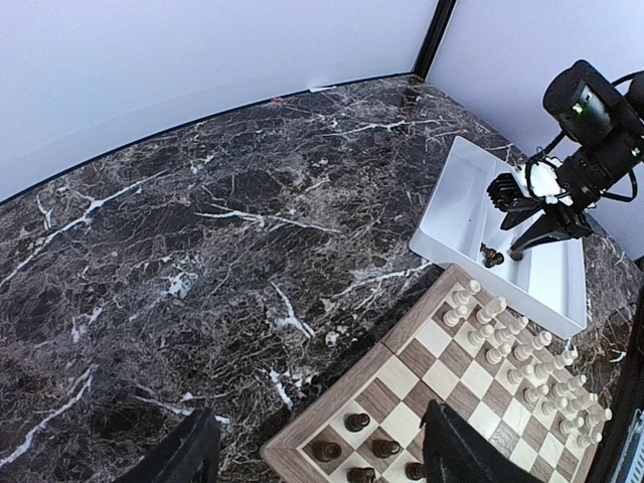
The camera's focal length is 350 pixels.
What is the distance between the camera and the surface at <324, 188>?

44.4 cm.

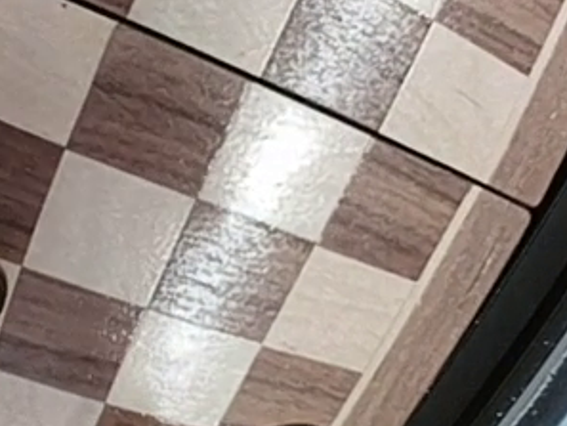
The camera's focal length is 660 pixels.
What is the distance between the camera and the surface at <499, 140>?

15.5 cm.

